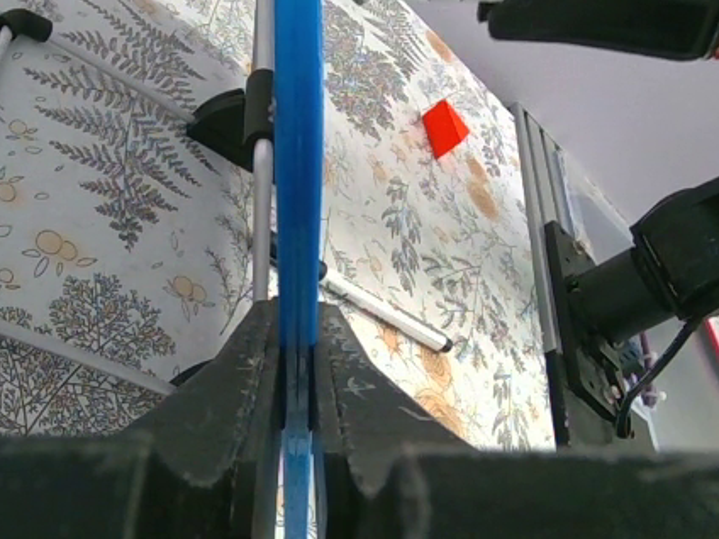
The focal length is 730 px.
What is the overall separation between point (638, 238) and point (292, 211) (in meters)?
0.521

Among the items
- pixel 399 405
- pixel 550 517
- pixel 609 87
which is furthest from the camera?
pixel 609 87

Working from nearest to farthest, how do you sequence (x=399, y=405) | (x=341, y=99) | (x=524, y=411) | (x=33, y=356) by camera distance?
(x=399, y=405) → (x=33, y=356) → (x=524, y=411) → (x=341, y=99)

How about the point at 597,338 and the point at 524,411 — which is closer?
the point at 524,411

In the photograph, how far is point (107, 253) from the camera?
0.278m

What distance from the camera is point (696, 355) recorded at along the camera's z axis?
82.5cm

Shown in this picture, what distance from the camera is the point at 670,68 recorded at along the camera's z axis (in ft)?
2.644

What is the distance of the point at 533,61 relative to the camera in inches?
31.95

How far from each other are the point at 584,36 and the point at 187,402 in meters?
0.248

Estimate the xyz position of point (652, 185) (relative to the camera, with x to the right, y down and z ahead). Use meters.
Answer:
(0.352, -0.103, 0.905)

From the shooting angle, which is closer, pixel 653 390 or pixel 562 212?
pixel 653 390

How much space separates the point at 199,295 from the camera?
0.305 meters

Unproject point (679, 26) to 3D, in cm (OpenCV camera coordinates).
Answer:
(12.0, -9.2, 27.8)

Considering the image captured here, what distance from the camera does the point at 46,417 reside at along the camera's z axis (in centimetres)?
22.6

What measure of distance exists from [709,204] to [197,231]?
0.391 meters

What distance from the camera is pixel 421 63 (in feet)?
2.205

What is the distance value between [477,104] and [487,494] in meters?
0.723

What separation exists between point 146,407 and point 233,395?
0.579 feet

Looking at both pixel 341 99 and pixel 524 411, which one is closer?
pixel 524 411

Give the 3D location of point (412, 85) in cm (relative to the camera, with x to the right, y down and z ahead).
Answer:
(4.5, -15.9, 62.5)

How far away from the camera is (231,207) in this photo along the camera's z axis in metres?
0.350

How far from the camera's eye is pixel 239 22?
1.483ft

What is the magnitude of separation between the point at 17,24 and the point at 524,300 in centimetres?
40.1
